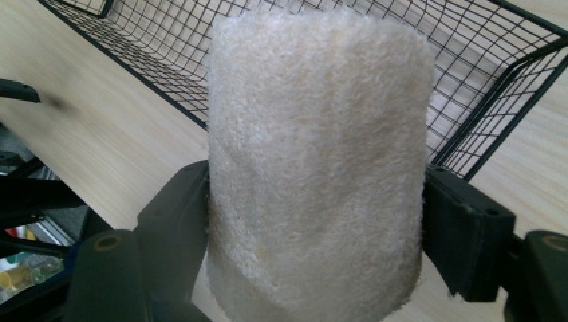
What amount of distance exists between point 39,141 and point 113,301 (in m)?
0.435

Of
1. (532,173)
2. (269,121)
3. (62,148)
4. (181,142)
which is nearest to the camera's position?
(269,121)

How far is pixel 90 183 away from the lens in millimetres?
346

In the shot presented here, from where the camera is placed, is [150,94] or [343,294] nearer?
[343,294]

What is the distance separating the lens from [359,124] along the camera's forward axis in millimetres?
62

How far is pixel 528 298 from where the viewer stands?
6.1cm

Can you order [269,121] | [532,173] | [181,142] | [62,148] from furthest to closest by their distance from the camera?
[62,148] > [181,142] > [532,173] > [269,121]

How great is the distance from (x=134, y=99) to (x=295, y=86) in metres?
0.307

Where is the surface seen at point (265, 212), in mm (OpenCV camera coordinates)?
(-4, 12, 69)

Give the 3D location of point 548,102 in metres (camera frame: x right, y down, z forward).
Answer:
(0.180, -0.040, 0.196)

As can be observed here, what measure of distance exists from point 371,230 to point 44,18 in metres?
0.460

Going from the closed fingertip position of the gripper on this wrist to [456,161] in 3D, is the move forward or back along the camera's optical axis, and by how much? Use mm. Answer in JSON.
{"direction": "forward", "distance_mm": 103}

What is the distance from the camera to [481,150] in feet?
0.692

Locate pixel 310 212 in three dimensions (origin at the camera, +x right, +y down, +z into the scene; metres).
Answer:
(0.006, 0.012, 0.067)

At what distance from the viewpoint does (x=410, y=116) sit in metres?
0.066

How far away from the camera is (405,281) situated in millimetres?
77

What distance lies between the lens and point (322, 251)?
69mm

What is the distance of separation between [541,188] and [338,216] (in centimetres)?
21.4

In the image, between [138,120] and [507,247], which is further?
[138,120]

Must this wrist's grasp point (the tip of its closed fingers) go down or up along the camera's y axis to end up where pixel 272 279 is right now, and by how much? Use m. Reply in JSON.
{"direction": "down", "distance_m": 0.021}

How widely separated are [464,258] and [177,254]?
69 mm

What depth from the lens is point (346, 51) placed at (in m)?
0.057

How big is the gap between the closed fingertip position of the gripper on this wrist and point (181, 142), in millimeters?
219

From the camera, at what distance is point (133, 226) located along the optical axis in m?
0.327

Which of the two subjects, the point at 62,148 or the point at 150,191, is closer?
the point at 150,191

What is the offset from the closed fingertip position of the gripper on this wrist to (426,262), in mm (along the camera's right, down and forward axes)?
(105, 71, 117)

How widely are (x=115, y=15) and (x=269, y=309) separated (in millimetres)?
358
